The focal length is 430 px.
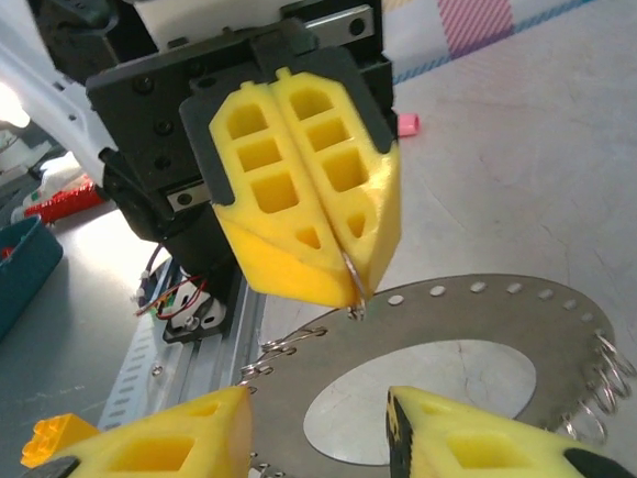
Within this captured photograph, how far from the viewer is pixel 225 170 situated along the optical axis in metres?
0.110

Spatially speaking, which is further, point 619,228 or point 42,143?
point 42,143

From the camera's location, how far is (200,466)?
61 millimetres

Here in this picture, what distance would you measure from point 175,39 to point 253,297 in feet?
0.906

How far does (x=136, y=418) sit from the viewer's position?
0.341 meters

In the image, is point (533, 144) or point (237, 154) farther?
point (533, 144)

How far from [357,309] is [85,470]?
0.065 meters

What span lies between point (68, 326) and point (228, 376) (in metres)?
0.271

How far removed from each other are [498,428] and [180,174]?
130 mm

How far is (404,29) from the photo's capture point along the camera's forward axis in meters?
0.597

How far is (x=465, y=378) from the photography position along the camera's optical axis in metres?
0.252

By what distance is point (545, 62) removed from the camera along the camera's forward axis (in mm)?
466

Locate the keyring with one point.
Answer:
(481, 322)

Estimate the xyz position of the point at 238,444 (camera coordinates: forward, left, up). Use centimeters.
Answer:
(8.0, 1.5, -3.9)

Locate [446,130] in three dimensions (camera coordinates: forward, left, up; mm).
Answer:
(452, -133, 113)

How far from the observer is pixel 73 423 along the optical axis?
313 millimetres

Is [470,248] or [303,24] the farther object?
[470,248]

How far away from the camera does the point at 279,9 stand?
0.145 metres
